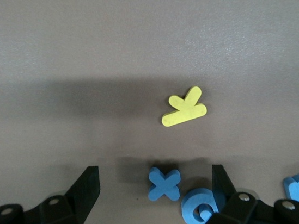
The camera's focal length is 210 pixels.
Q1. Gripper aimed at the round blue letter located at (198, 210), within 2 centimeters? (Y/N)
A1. N

